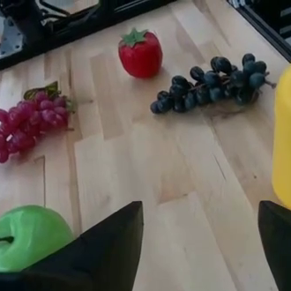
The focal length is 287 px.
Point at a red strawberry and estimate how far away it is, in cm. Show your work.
Location: (140, 53)
Edges: (136, 78), (143, 30)
Size in the image = √((143 - 136)² + (78 - 30)²) = 49 px
Real size ≈ 6.6 cm
Distance = focal length · real size / size in the image = 287 · 6.6 / 49 = 38.7 cm
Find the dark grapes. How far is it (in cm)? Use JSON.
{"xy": [213, 78], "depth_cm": 35.5}
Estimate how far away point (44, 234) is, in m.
0.25
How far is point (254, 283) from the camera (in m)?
0.24
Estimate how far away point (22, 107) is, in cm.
38.2
